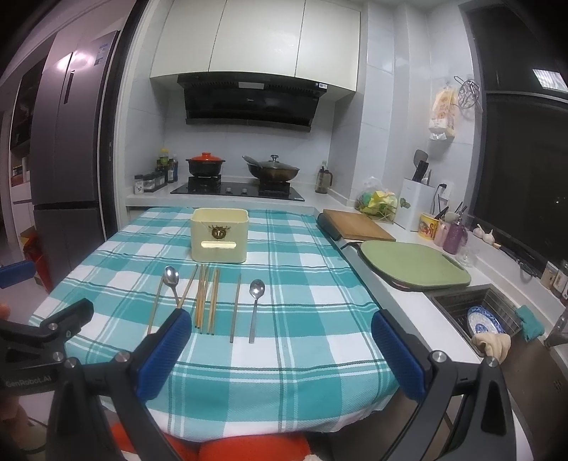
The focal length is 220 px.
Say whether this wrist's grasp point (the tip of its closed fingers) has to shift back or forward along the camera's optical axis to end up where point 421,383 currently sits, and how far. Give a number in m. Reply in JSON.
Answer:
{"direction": "back", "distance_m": 0.071}

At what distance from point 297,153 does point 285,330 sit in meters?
1.410

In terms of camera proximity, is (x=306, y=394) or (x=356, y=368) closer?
(x=306, y=394)

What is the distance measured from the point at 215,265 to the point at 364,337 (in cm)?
42.1

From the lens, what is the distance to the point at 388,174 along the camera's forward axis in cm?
108.7

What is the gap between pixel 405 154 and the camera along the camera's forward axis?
3.086ft

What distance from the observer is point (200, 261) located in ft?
1.942

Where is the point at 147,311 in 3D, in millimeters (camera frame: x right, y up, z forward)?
(-278, -139, 380)

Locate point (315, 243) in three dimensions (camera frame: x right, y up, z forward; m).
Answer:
(0.133, 0.006, 0.810)

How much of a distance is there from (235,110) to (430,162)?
4.035 feet

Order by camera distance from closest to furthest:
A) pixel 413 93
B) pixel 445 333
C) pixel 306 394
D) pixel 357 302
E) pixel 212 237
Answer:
1. pixel 306 394
2. pixel 445 333
3. pixel 357 302
4. pixel 212 237
5. pixel 413 93

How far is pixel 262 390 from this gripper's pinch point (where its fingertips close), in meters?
0.235

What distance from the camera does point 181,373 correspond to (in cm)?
27.0

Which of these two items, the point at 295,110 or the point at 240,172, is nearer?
the point at 295,110

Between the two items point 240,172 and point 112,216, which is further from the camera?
point 240,172

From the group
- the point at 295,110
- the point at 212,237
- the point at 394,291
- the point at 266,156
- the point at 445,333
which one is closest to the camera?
the point at 445,333

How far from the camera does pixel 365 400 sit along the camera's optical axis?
0.276 metres

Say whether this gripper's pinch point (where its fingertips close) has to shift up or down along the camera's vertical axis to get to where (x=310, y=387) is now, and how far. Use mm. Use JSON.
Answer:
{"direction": "down", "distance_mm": 185}

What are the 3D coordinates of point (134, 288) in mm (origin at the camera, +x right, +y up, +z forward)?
(-353, -105, 434)

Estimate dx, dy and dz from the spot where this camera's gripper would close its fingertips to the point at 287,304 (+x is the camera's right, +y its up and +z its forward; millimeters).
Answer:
(16, -95, 346)

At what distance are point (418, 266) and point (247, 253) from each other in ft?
1.722

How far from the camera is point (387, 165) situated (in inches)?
42.97

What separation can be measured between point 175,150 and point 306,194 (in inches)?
40.58

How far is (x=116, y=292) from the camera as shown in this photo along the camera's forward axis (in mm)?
404

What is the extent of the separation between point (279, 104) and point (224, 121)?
0.425 metres

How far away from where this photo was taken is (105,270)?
46.7 cm

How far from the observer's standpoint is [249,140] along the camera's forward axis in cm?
144.3
